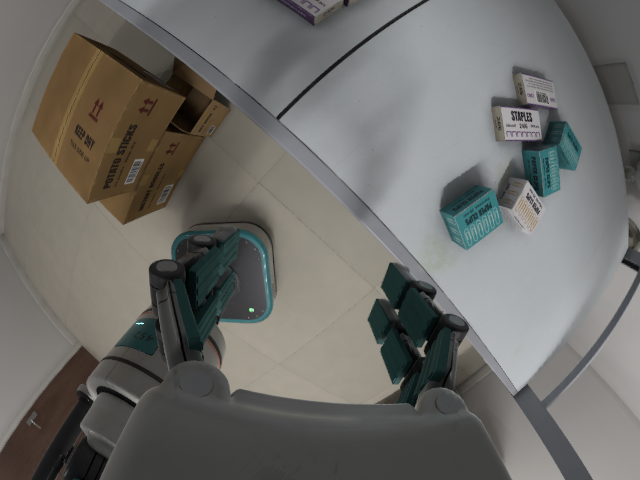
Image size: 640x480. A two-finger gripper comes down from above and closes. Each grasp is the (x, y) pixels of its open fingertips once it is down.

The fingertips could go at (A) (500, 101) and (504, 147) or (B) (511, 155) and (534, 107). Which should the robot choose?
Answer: A

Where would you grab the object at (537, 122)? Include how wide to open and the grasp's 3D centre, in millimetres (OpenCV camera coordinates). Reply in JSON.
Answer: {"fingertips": [[500, 92], [508, 157]], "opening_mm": 73, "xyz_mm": [198, -123, 188]}

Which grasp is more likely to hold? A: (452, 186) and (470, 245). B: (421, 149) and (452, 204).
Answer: A

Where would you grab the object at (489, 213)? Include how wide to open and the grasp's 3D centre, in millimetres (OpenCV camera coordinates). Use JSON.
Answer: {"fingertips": [[458, 255], [470, 170]], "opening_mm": 89, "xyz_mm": [146, -25, 215]}

